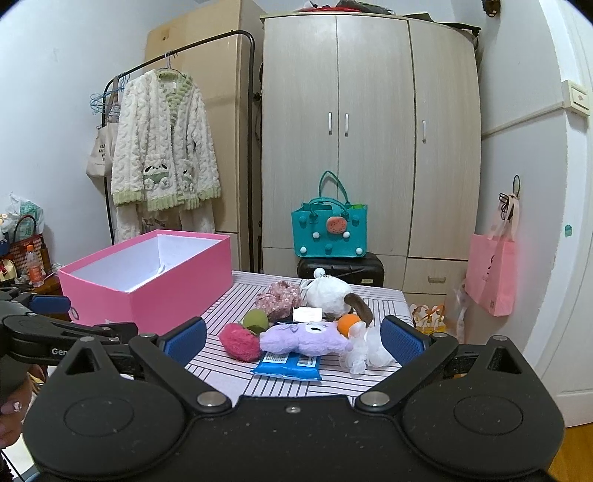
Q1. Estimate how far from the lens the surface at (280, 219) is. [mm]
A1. It's 1289 mm away.

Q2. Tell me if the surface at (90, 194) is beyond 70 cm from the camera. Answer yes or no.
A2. yes

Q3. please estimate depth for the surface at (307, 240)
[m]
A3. 1.112 m, roughly.

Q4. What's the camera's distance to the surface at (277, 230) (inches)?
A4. It's about 51.4 in away.

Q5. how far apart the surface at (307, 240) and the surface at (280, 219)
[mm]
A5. 237 mm

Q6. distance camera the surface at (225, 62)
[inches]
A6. 46.5 in from the camera.

